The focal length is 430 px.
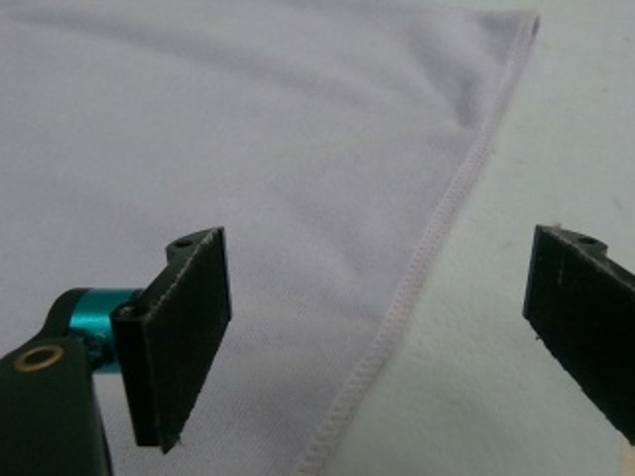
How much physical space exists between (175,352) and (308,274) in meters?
0.084

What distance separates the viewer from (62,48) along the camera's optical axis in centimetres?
28.3

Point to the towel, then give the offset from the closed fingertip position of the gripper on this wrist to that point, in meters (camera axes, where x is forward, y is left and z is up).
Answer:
(159,129), offset (0.107, 0.092, 0.061)

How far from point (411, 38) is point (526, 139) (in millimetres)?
102

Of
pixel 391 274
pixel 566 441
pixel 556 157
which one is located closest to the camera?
pixel 566 441

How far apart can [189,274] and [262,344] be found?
6.5 cm

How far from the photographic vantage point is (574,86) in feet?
0.689

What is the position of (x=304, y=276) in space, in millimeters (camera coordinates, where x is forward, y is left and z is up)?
(158, 5, -14)

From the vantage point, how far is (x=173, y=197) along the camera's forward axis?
0.189 meters

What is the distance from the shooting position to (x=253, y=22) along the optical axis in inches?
10.99

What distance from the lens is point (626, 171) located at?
0.174 m

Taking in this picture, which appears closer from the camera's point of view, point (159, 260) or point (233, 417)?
point (233, 417)

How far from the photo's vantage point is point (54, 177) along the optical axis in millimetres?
205

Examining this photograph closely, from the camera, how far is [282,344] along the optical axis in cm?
14.3

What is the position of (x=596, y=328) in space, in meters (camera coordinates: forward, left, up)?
(0.074, -0.049, -0.016)

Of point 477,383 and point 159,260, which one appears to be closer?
point 477,383

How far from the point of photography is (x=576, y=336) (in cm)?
7.8

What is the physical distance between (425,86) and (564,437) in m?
0.170
